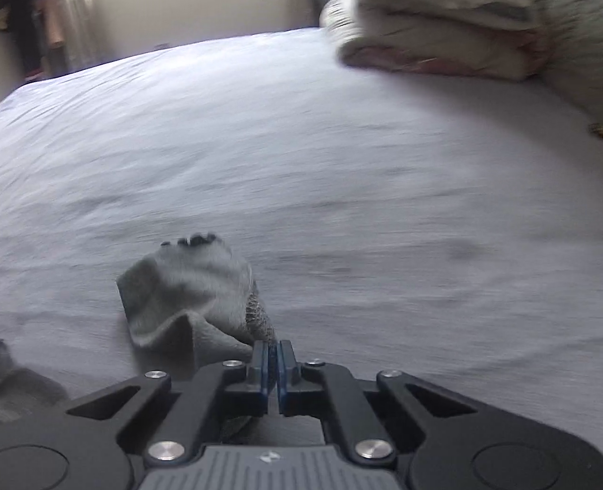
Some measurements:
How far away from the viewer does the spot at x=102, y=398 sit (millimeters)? It's roughly 67 mm from the lens.
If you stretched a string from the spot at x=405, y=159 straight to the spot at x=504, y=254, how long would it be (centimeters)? 17.3 cm or so.
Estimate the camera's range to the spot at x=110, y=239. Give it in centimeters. That's 31.6 cm.
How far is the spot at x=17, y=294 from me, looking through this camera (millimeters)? It's 260 mm away.
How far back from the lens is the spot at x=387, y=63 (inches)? 27.9 in or so.
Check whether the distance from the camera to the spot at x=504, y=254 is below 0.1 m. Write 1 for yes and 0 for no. 0
